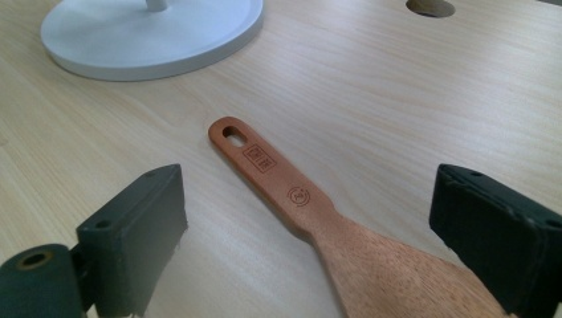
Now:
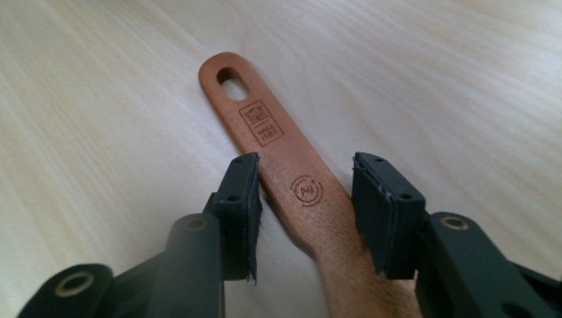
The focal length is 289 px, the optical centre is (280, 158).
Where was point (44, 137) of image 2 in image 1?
[43, 203]
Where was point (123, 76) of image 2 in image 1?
[111, 153]
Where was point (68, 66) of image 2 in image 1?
[66, 149]
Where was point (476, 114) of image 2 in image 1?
[374, 161]
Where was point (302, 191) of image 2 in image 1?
moved
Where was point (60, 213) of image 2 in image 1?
hidden
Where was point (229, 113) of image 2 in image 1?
moved
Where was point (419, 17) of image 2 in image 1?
[332, 99]
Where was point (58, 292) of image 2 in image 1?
on the gripper
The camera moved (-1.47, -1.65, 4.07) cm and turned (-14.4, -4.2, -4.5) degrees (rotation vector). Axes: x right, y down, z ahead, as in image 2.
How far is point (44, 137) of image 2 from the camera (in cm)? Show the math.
In image 1: (43, 203)
Lens distortion: small
Corrected for the turn = (43, 203) rotated by (14.4, 4.2, 4.5) degrees = (77, 113)
Parallax in x = 77 - 44 = 33 px
Pixels from centre = 77 - 280 = -203 px
Depth = (focal length * move right - pixels from centre * move ahead) / parallax = (289 * (-1.47) - (-203) * 4.07) / 33 = (-424.83 - (-826.21)) / 33 = 401.38 / 33 = 12.2 cm
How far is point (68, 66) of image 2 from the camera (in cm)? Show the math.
In image 1: (66, 149)
Lens distortion: small
Corrected for the turn = (66, 149) rotated by (14.4, 4.2, 4.5) degrees = (92, 60)
Parallax in x = 92 - 68 = 24 px
Pixels from centre = 92 - 280 = -188 px
Depth = (focal length * move right - pixels from centre * move ahead) / parallax = (289 * (-1.47) - (-188) * 4.07) / 24 = (-424.83 - (-765.16)) / 24 = 340.33 / 24 = 14.2 cm
